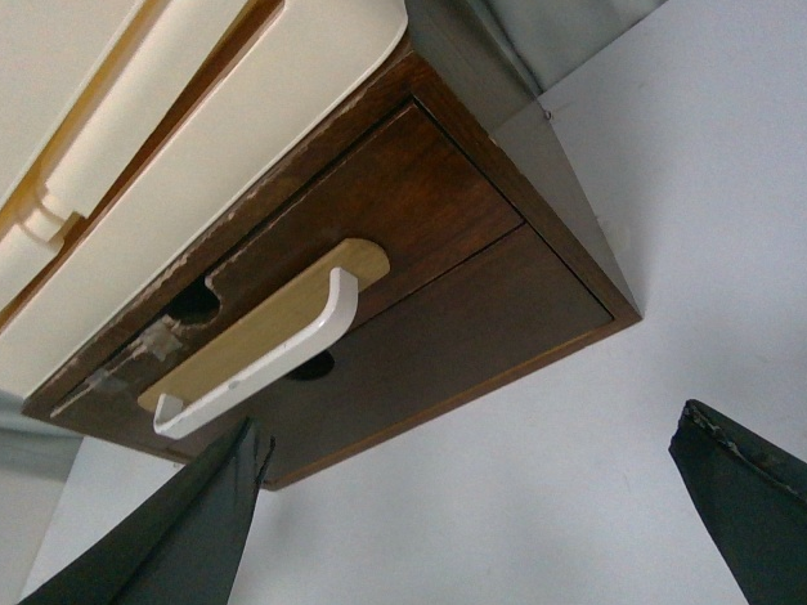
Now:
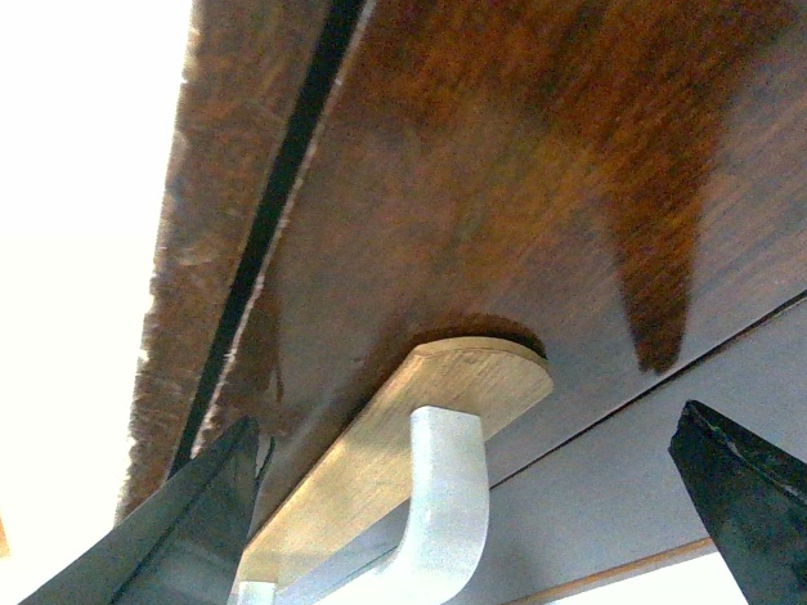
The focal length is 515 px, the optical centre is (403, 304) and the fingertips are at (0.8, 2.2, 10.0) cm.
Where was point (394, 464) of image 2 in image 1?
[309, 299]
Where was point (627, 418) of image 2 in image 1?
[417, 297]
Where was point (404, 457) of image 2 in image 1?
[316, 296]
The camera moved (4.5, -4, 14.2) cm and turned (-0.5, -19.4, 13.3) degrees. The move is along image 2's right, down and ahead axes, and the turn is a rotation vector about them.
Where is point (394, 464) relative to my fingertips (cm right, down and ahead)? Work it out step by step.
Match in image 1: (309, 299)
Lens distortion: small
Corrected for the turn = (309, 299) rotated by (0.5, 19.4, -13.3) degrees = (484, 296)
Shift in y = 296 − 464 = -168 px
Pixels from centre = 296 − 304 = -8 px
Depth = (focal length × move down − pixels from centre × move ahead) ÷ shift = (515 × (-4) − (-8) × 14.2) ÷ (-168) = (-2060 − (-113.6)) ÷ (-168) = -1946.4 ÷ (-168) = 11.6 cm
Right of the camera = (x − centre x) × depth ÷ focal length = (394 − 403) × 11.6 ÷ 515 = -0.2 cm
Down from the camera = (y − centre y) × depth ÷ focal length = (464 − 304) × 11.6 ÷ 515 = 3.6 cm
From the fingertips = (right, down, depth) − fingertips = (-0.2, 3.6, 11.6) − (0.8, 2.2, 10.0) = (-1.0, 1.4, 1.6) cm
Is that point where the fingertips would close? no
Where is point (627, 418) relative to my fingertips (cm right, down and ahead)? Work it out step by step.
Match in image 1: (417, 297)
Lens distortion: small
Corrected for the turn = (417, 297) rotated by (0.5, 19.4, -13.3) degrees = (596, 267)
Shift in y = 267 − 418 = -151 px
Pixels from centre = 267 − 304 = -37 px
Depth = (focal length × move down − pixels from centre × move ahead) ÷ shift = (515 × (-4) − (-37) × 14.2) ÷ (-151) = (-2060 − (-525.4)) ÷ (-151) = -1534.6 ÷ (-151) = 10.2 cm
Right of the camera = (x − centre x) × depth ÷ focal length = (627 − 403) × 10.2 ÷ 515 = 4.4 cm
Down from the camera = (y − centre y) × depth ÷ focal length = (418 − 304) × 10.2 ÷ 515 = 2.3 cm
From the fingertips = (right, down, depth) − fingertips = (4.4, 2.3, 10.2) − (0.8, 2.2, 10.0) = (3.6, 0.1, 0.2) cm
Is that point where the fingertips would close? maybe
